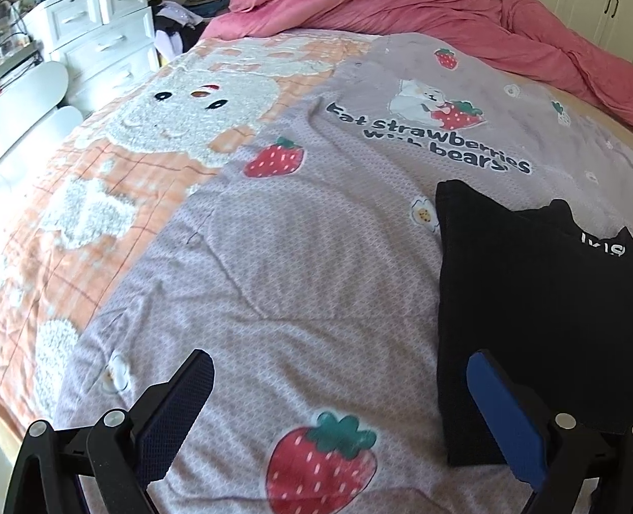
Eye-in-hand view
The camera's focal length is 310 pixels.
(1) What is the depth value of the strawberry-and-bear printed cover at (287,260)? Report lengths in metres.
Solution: around 0.229 metres
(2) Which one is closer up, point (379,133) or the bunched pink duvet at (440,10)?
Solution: point (379,133)
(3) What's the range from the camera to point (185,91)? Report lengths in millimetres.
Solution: around 430 millimetres
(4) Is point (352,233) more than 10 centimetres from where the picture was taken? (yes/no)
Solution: yes
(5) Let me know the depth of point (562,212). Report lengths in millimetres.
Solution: around 256 millimetres
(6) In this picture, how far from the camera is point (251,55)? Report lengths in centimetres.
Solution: around 53.8 centimetres
